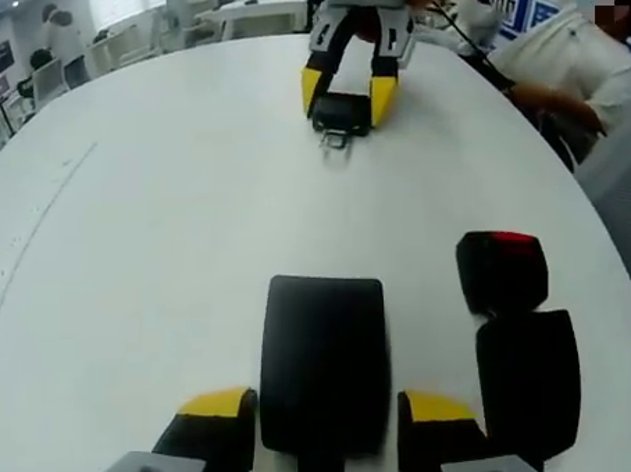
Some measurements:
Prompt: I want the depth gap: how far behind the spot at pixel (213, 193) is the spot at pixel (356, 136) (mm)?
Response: 43 mm

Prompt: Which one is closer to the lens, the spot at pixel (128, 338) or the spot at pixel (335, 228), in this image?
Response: the spot at pixel (128, 338)

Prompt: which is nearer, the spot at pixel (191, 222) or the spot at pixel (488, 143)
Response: the spot at pixel (191, 222)

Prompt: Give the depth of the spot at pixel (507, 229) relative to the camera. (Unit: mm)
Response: 187 mm

